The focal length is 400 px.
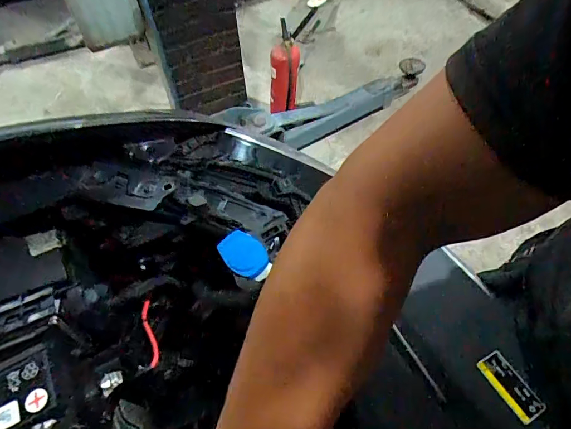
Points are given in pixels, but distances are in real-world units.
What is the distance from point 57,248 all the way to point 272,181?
0.366 m

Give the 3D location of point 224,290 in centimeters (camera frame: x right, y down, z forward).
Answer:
(-11.1, 13.7, 73.3)

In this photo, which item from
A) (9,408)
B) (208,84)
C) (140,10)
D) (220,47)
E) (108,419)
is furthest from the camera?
(208,84)

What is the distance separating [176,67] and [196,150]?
0.942 m

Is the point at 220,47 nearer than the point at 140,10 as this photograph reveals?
No

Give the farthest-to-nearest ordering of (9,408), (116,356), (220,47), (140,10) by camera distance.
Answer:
(220,47), (140,10), (116,356), (9,408)

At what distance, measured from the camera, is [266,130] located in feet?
5.255

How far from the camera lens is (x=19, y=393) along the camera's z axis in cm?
48.2

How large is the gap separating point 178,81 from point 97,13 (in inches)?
17.08

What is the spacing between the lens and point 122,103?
261.0cm

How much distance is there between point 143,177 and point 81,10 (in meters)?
0.868

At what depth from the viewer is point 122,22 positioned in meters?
1.200

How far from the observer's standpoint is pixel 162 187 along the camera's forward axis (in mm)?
656

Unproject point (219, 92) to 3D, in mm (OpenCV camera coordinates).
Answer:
(-275, -501, 1637)

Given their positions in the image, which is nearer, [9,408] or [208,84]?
[9,408]

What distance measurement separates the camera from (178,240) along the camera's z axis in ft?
2.211

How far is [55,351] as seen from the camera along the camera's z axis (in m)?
0.622

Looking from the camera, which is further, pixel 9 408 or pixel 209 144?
pixel 209 144

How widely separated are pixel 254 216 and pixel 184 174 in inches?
5.53

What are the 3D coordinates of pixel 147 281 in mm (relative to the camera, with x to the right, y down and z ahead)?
(-242, 117, 706)

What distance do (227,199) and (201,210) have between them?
4.6cm

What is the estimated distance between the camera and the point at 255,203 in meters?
0.665

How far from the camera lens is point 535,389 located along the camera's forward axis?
514 millimetres
